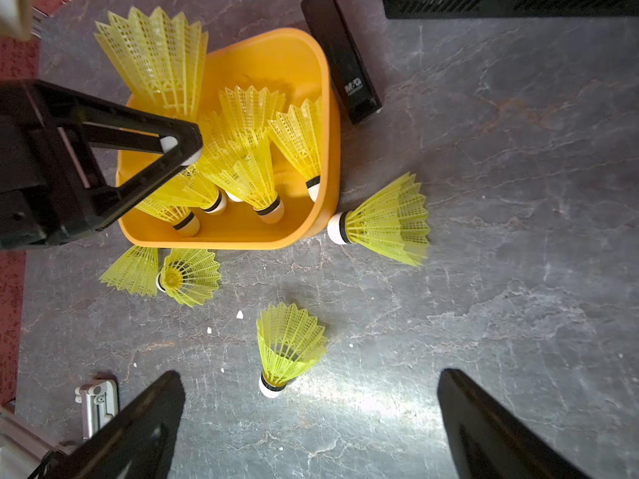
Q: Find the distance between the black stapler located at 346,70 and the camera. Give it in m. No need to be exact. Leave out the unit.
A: 0.22
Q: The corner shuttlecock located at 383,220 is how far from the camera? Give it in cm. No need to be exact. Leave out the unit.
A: 19
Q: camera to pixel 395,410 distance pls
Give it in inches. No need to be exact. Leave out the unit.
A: 9
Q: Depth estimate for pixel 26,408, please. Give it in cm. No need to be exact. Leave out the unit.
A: 47
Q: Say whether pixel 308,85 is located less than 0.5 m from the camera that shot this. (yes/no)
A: Yes
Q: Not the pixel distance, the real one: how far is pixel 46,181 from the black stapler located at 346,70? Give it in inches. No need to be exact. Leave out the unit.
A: 8
